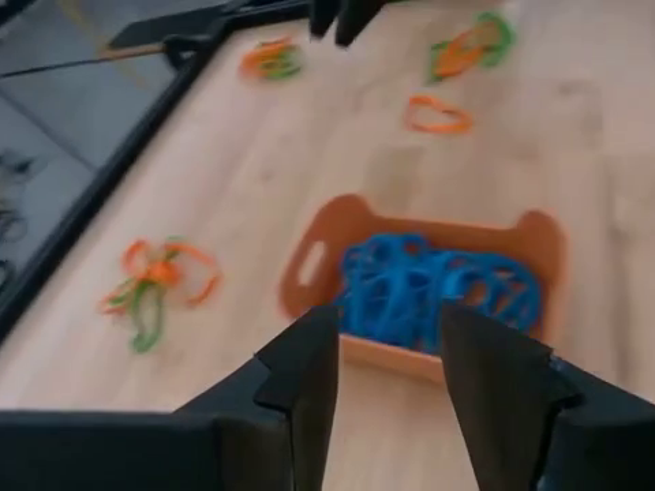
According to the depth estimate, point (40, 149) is 2830 millimeters from the camera.
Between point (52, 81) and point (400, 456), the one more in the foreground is point (400, 456).
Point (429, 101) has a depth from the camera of 425 millimeters.
